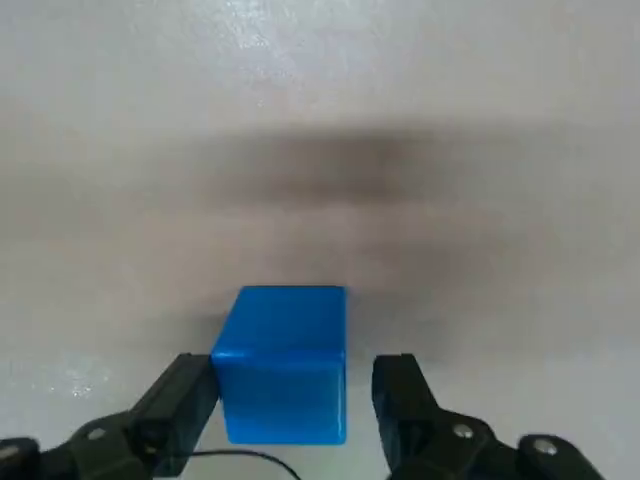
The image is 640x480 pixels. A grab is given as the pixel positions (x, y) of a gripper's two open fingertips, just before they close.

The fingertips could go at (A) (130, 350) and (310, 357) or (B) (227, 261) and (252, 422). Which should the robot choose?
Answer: B

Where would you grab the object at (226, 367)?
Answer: [[197, 353], [389, 347]]

